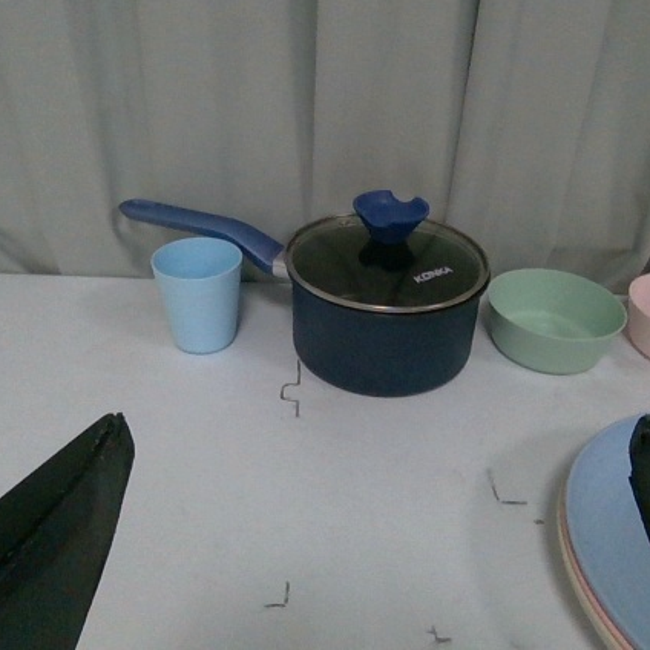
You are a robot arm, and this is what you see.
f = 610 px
Which side edge of the image is the green bowl @ (x=552, y=321) close to, left or right? -> right
Would the green bowl @ (x=552, y=321) be left of centre in a horizontally flipped copy of this image? -> yes
